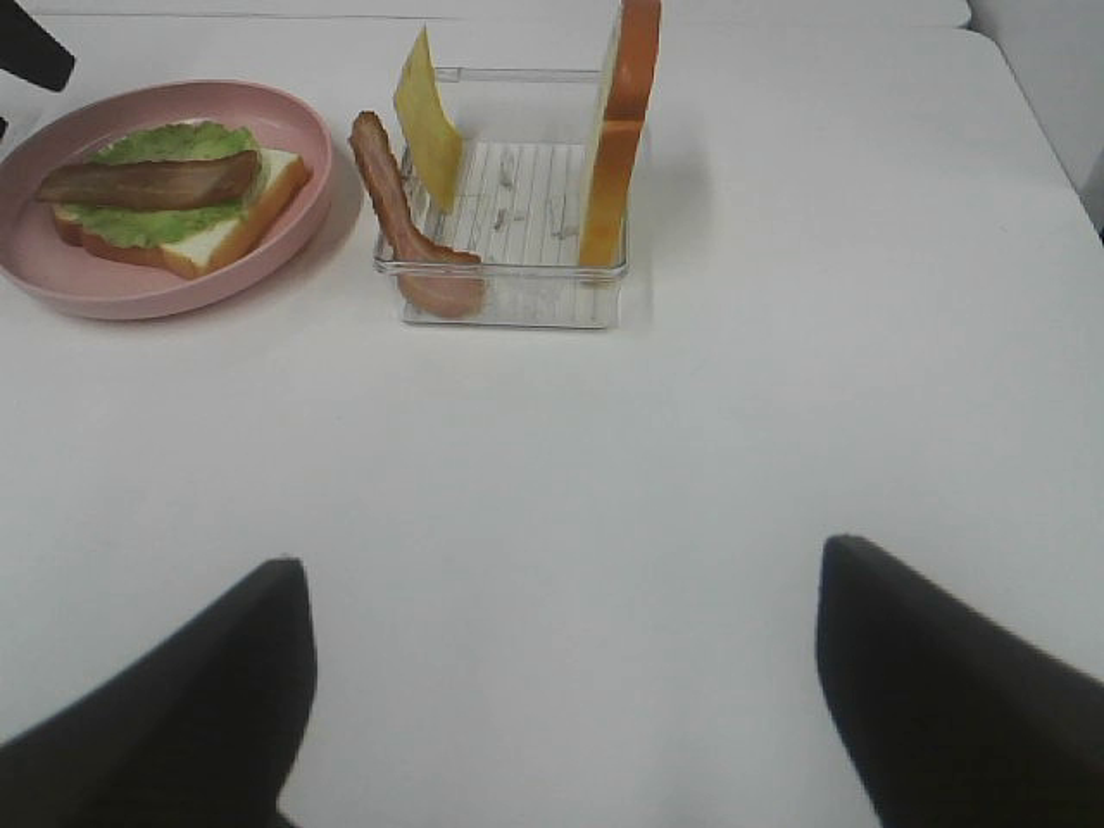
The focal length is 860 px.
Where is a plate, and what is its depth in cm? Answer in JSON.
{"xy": [78, 283], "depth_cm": 49.8}
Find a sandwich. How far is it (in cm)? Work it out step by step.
Position in the image: (178, 197)
Endpoints: (83, 245), (279, 150)
Apparent size = √((279 − 83)² + (245 − 150)²) = 218 px
True size ≈ 12.6 cm
Depth = focal length × true size / apparent size = 860 × 12.6 / 218 = 49.7 cm
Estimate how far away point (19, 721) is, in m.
0.35
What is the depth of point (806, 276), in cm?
49.9
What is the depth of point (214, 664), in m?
0.09
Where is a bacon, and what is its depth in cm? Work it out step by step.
Position in the image: (144, 185)
Endpoints: (36, 193), (255, 177)
Apparent size = √((255 − 36)² + (193 − 177)²) = 220 px
True size ≈ 12.6 cm
Depth = focal length × true size / apparent size = 860 × 12.6 / 220 = 49.3 cm
